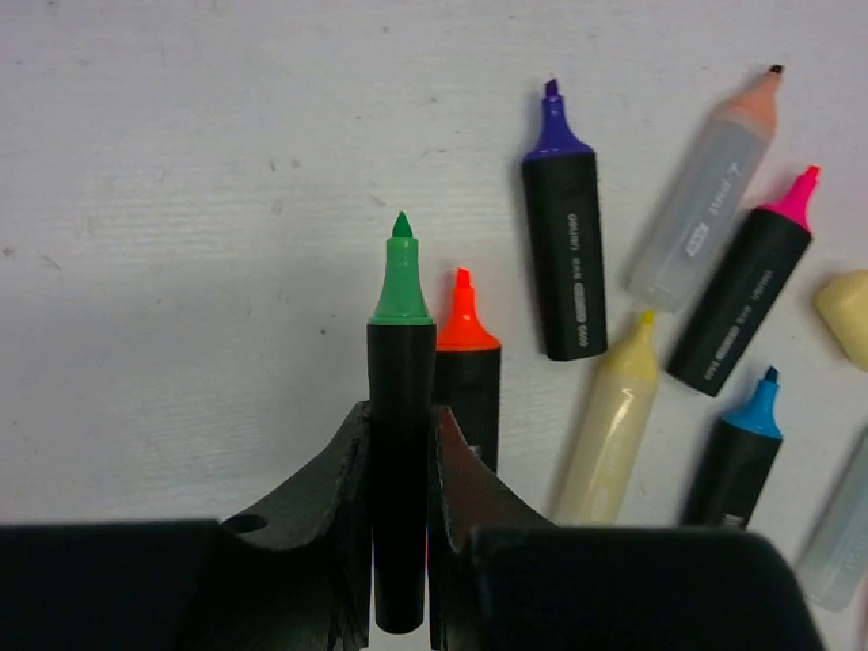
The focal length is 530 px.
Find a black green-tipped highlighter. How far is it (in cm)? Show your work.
Location: (402, 331)
Endpoints: (370, 424), (429, 422)
Apparent size = √((429 − 370)² + (424 − 422)²) = 59 px
Actual size ≈ 1.3 cm
Depth = focal length × actual size / apparent size = 530 × 1.3 / 59 = 11.7 cm
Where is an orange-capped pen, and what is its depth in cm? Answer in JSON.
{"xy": [468, 351], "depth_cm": 18.1}
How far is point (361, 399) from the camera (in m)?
0.192
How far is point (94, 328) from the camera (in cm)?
17.3
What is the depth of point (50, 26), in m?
0.162
